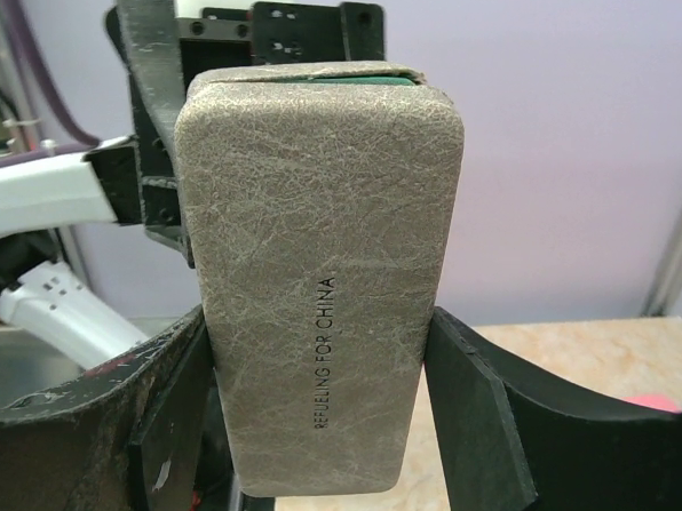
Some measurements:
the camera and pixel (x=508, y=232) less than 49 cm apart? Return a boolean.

false

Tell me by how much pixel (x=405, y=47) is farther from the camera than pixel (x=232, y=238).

48.6 cm

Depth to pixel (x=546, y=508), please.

6.9 cm

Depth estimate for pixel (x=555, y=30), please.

59.8 cm

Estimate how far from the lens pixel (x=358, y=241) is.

11.3 cm

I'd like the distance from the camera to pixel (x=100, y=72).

58.4 cm

